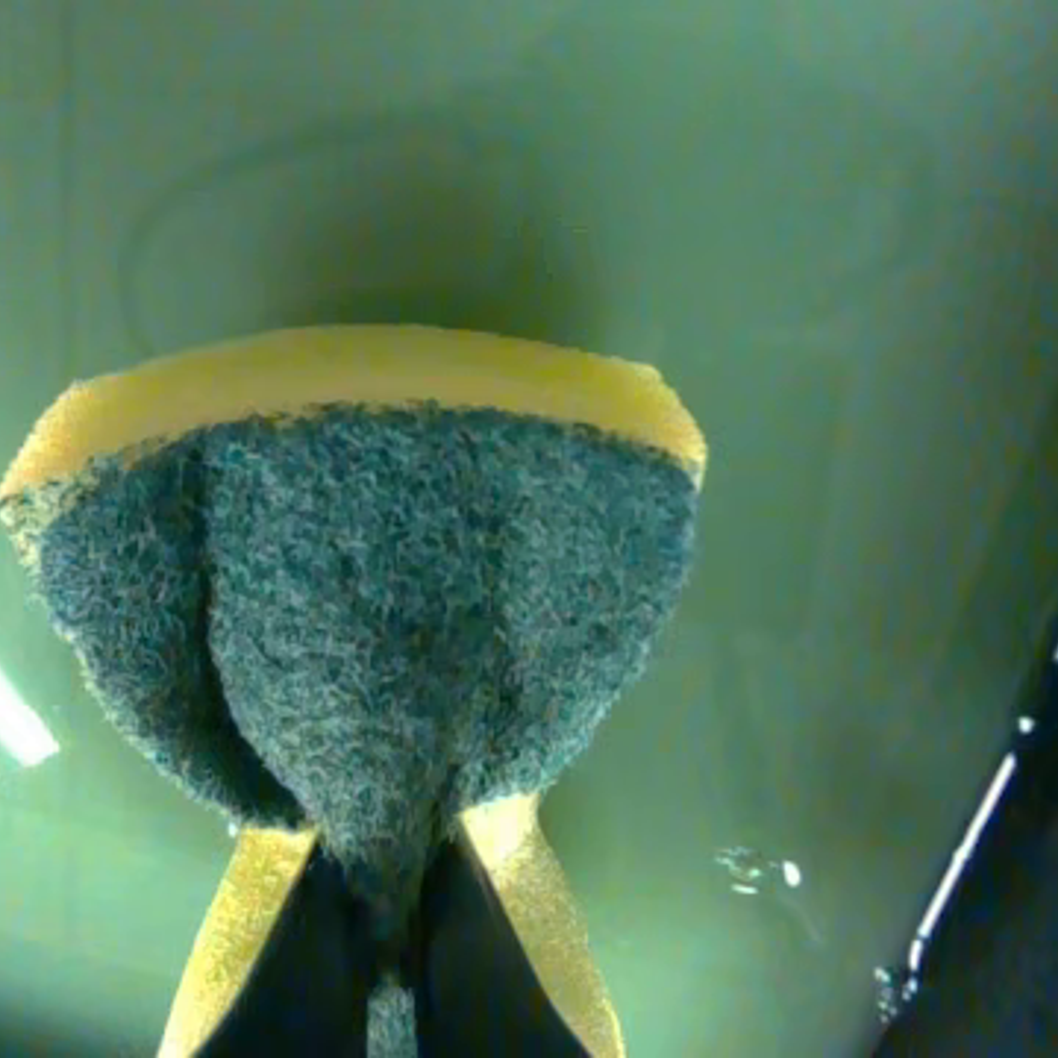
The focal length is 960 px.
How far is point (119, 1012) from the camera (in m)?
0.152
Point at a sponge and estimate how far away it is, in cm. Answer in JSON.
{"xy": [351, 518], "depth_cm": 8.4}
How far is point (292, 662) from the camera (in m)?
0.088
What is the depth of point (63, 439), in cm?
8.9
